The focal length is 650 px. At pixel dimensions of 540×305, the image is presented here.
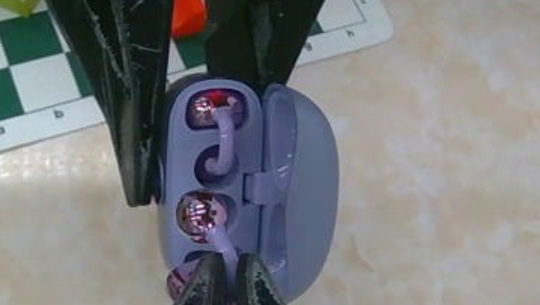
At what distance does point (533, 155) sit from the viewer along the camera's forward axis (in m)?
0.489

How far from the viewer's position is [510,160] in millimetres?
482

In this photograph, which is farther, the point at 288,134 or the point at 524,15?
the point at 524,15

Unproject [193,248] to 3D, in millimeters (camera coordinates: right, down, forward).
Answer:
(-22, 27, 181)

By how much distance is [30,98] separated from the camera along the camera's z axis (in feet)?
1.376

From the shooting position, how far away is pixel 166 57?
175 millimetres

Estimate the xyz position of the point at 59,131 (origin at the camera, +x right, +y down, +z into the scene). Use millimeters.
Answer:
(-135, -13, 414)

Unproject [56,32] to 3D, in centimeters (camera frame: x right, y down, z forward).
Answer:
(-14.6, -8.2, 44.5)

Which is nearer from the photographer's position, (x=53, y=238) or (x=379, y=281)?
(x=53, y=238)

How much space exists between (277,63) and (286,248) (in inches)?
2.11

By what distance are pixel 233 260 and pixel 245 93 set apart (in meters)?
0.046

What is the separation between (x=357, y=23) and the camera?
0.505 meters

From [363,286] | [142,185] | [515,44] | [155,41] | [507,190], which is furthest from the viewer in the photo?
[515,44]

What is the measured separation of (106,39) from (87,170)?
23.8 centimetres

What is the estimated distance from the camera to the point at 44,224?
1.270ft

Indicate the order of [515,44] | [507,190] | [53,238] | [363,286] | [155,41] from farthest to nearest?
[515,44]
[507,190]
[363,286]
[53,238]
[155,41]

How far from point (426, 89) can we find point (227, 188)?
1.133 feet

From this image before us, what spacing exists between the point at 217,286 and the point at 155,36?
0.246ft

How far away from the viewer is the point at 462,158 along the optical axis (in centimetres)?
47.4

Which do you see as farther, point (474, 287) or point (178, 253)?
point (474, 287)

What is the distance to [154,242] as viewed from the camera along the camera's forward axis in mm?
397

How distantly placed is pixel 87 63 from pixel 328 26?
0.320m

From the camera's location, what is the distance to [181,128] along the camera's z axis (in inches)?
6.90
